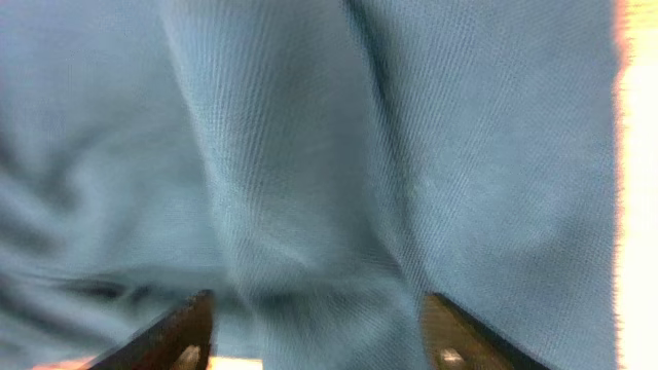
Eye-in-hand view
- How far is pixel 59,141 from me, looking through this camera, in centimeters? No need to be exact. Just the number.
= 17
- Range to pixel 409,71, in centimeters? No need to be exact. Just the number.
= 13
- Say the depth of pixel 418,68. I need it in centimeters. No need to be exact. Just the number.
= 13
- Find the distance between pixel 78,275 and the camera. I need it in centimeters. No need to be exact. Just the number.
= 18
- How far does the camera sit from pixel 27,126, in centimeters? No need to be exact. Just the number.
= 17
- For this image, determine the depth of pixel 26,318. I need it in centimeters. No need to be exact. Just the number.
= 17
